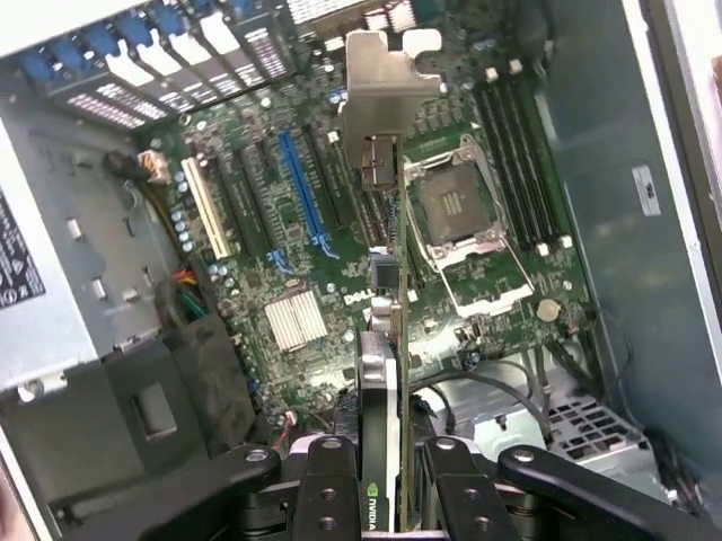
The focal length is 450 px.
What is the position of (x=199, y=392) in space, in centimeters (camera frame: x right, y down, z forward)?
(-10.6, 7.7, 29.2)

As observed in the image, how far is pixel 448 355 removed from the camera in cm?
39.2

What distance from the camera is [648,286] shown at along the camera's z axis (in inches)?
11.56

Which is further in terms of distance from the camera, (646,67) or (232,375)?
(232,375)

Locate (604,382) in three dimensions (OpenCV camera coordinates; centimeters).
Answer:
(22.2, 9.7, 40.1)

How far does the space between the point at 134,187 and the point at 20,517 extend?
23.0cm

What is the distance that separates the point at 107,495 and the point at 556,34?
0.415 m

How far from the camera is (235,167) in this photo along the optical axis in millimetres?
376

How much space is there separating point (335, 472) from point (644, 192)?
26.5 cm

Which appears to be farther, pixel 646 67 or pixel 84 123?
pixel 84 123

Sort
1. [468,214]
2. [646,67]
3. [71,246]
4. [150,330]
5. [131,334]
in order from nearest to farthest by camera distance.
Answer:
[646,67] → [71,246] → [131,334] → [150,330] → [468,214]

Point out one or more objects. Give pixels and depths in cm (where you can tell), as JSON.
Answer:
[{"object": "black cover", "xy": [148, 417], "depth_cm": 26.2}, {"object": "motherboard", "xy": [306, 225], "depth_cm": 38.0}, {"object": "gpu", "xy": [385, 80]}]

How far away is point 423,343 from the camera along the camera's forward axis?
1.283 ft

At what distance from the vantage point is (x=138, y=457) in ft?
0.822

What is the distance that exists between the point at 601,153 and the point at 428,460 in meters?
0.280

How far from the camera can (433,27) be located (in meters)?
0.362

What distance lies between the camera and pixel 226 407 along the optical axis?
1.065 ft

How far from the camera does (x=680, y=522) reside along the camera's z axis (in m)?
0.076
